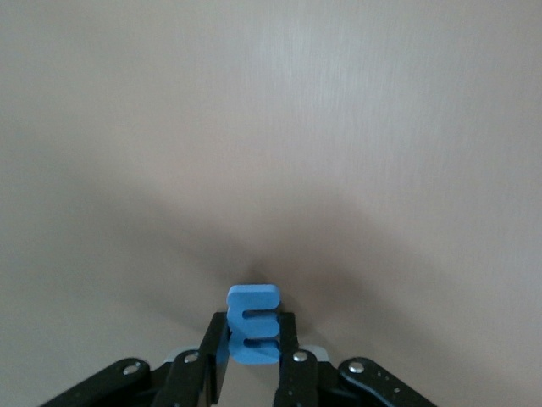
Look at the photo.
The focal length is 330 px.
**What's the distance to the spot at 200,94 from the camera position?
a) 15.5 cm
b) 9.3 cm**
a

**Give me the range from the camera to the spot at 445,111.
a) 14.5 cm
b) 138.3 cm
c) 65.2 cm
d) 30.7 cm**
a

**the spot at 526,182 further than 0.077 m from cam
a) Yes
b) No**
a

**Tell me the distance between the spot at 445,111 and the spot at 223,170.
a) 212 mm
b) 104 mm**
b

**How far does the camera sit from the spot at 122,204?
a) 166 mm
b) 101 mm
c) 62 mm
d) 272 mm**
a

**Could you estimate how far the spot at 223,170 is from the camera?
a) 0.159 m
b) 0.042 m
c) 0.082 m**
a

